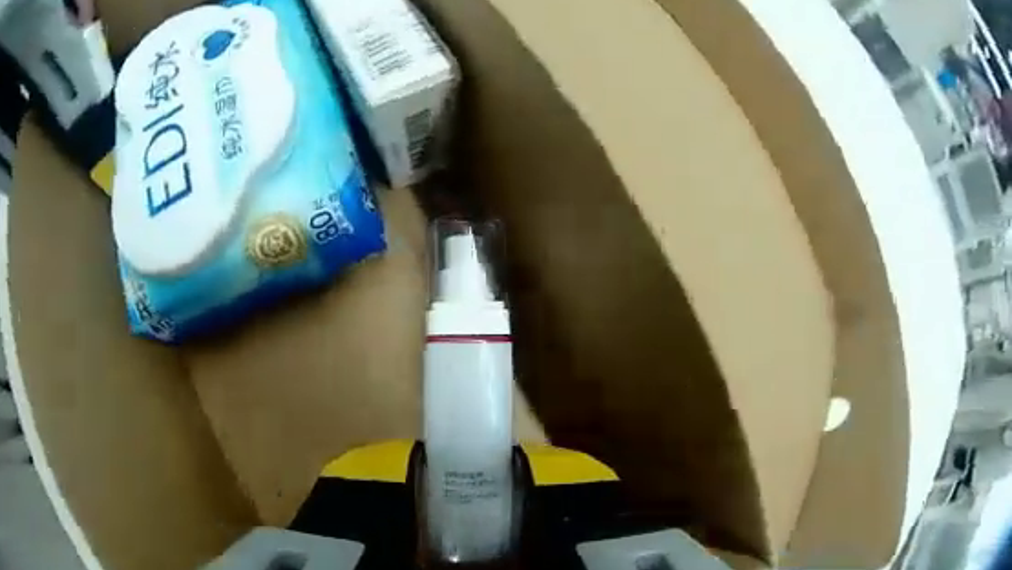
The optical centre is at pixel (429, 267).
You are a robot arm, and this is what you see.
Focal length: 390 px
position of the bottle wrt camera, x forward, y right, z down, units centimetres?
(9.4, 0.2, 5.8)
